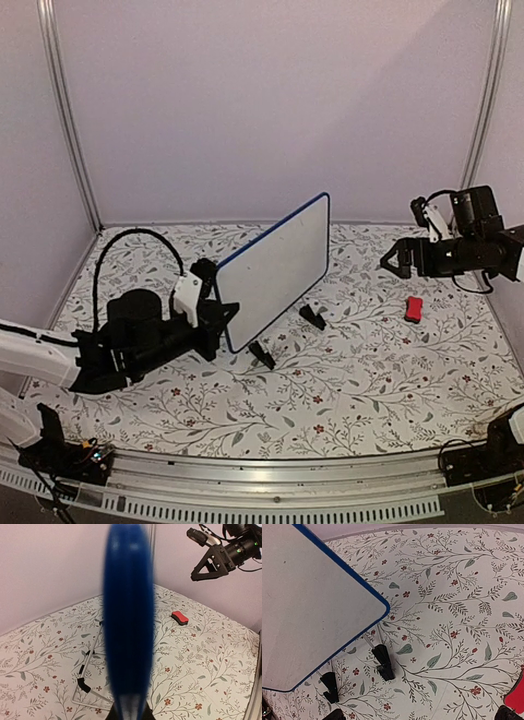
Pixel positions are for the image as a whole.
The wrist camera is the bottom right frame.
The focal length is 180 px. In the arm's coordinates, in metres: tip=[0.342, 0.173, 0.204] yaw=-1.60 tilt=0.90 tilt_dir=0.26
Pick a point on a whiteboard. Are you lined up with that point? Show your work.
Whiteboard: at (309, 604)
Where the gripper would land if it went straight down: (459, 705)
Offset right in the picture ~ -0.125 m
Offset up in the picture ~ 0.105 m
Picture right, in the arm's axes = (cos(yaw), sin(yaw)) = (cos(-1.60), sin(-1.60)) = (-0.029, -1.000)
Picture up, in the arm's axes = (-sin(yaw), cos(yaw)) = (1.000, -0.029)
Move = offset right * picture right + offset up * picture up = -0.125 * (-0.029, -1.000) + 0.105 * (1.000, -0.029) = (0.109, 0.122) m
Target = tip + move = (0.342, 0.173) + (0.109, 0.122) = (0.451, 0.295) m
Distance to move = sqrt(0.109**2 + 0.122**2) = 0.164 m
Lined up (within 0.02 m)? 0.164 >= 0.02, so no
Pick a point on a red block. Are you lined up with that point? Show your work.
Red block: at (523, 688)
Where the gripper would land if it went straight down: (459, 705)
Offset right in the picture ~ 0.103 m
Offset up in the picture ~ 0.014 m
Picture right, in the arm's axes = (cos(yaw), sin(yaw)) = (cos(-1.60), sin(-1.60)) = (-0.029, -1.000)
Picture up, in the arm's axes = (-sin(yaw), cos(yaw)) = (1.000, -0.029)
Move = offset right * picture right + offset up * picture up = 0.103 * (-0.029, -1.000) + 0.014 * (1.000, -0.029) = (0.011, -0.103) m
Target = tip + move = (0.342, 0.173) + (0.011, -0.103) = (0.353, 0.070) m
Distance to move = sqrt(0.011**2 + (-0.103)**2) = 0.104 m
Lined up (within 0.02 m)? 0.104 >= 0.02, so no
